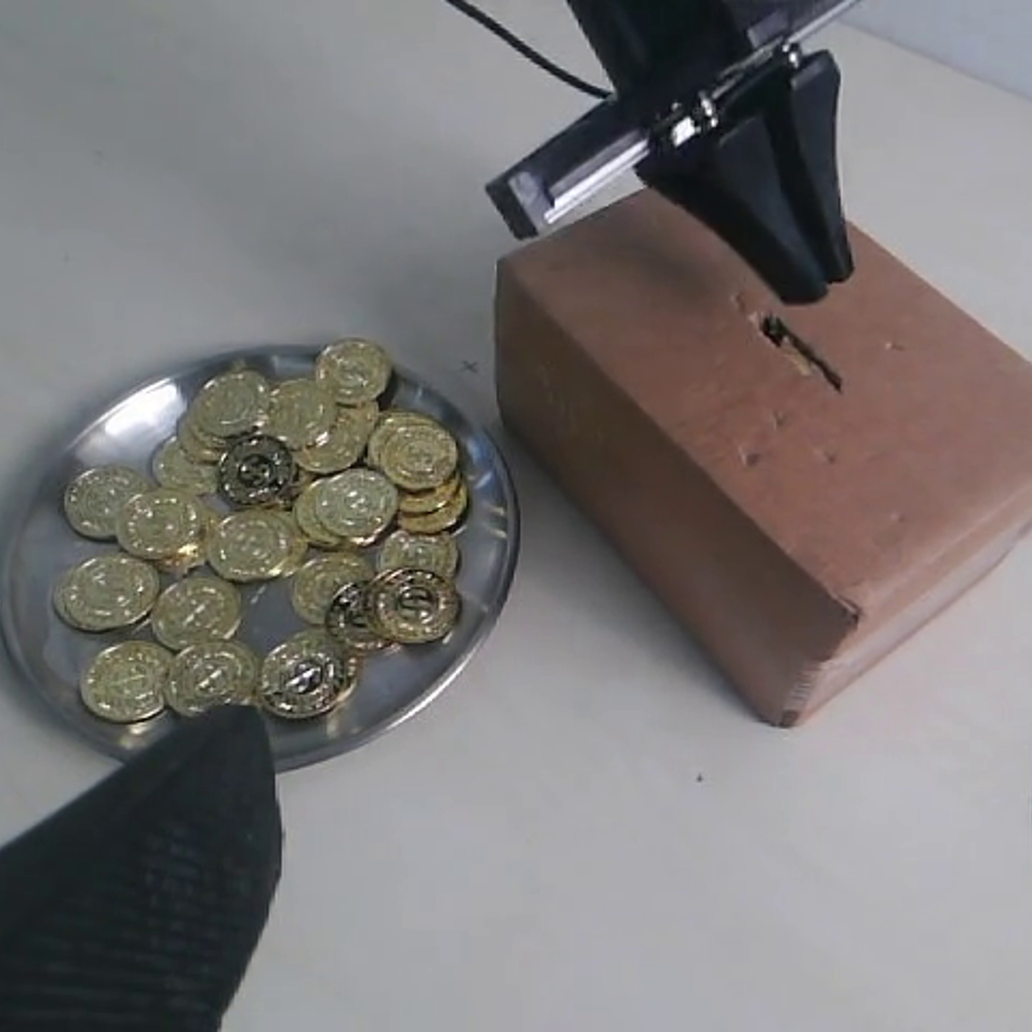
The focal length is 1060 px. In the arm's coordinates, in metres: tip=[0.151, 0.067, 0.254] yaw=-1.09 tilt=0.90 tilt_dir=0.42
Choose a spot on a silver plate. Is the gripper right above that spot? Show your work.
Silver plate: pixel (407, 678)
Going straight down, the gripper lands at: (561, 996)
Offset right in the picture ≈ -0.065 m
Offset up in the picture ≈ 0.109 m
Picture right, in the arm's axes = (cos(yaw), sin(yaw)) = (cos(-1.09), sin(-1.09)) = (0.462, -0.887)
Picture up, in the arm's axes = (-sin(yaw), cos(yaw)) = (0.887, 0.462)
Move = offset right * picture right + offset up * picture up = -0.065 * (0.462, -0.887) + 0.109 * (0.887, 0.462) = (0.067, 0.108) m
Goal = tip + move = (0.151, 0.067) + (0.067, 0.108) = (0.218, 0.175) m
Length of the move = sqrt(0.067^2 + 0.108^2) = 0.127 m
Lined up (within 0.02 m)? 0.127 >= 0.02, so no
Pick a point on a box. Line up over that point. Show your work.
Box: pixel (818, 471)
Going straight down, the gripper lands at: (561, 996)
Offset right in the picture ≈ 0.076 m
Offset up in the picture ≈ 0.151 m
Picture right, in the arm's axes = (cos(yaw), sin(yaw)) = (cos(-1.09), sin(-1.09)) = (0.462, -0.887)
Picture up, in the arm's axes = (-sin(yaw), cos(yaw)) = (0.887, 0.462)
Move = offset right * picture right + offset up * picture up = 0.076 * (0.462, -0.887) + 0.151 * (0.887, 0.462) = (0.169, 0.002) m
Goal = tip + move = (0.151, 0.067) + (0.169, 0.002) = (0.320, 0.069) m
Length of the move = sqrt(0.169^2 + 0.002^2) = 0.169 m
Lined up before moving (within 0.02 m)? 0.169 >= 0.02, so no
